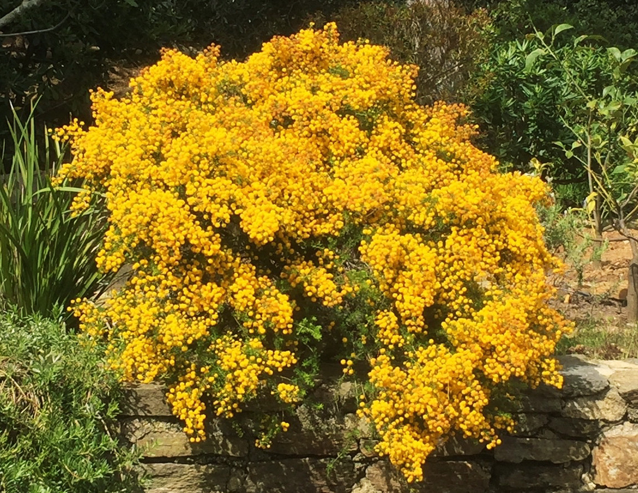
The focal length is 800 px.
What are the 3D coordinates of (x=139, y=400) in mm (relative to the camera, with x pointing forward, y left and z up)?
(3871, 869, -743)

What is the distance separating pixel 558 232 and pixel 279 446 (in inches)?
107

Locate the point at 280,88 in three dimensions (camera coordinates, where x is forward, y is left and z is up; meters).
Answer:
(4.32, 0.21, 0.85)

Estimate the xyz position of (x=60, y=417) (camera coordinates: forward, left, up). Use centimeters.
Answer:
(355, 114, -76)

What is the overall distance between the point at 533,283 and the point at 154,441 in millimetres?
1980

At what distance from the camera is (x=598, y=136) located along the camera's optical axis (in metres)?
5.84

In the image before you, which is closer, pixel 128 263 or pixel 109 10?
pixel 128 263

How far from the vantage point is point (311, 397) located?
157 inches

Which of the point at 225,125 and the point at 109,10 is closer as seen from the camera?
the point at 225,125

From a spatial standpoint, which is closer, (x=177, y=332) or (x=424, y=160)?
(x=177, y=332)

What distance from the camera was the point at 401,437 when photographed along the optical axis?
3.62 m

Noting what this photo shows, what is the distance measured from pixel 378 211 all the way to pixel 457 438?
1.27 meters

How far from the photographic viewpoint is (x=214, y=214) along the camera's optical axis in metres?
3.58

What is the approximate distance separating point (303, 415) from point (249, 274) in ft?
2.75

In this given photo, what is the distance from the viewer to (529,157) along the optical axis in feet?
27.5

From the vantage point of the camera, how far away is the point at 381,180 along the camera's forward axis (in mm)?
3914

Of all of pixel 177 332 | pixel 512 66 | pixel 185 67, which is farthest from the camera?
pixel 512 66

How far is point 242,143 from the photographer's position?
381 centimetres

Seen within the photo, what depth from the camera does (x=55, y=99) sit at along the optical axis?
702 centimetres

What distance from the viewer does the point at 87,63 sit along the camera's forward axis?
7.19m

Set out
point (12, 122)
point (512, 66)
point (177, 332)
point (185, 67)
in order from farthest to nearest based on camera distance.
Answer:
point (512, 66), point (12, 122), point (185, 67), point (177, 332)

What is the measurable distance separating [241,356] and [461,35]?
4.65 m

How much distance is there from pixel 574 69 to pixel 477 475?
16.1ft
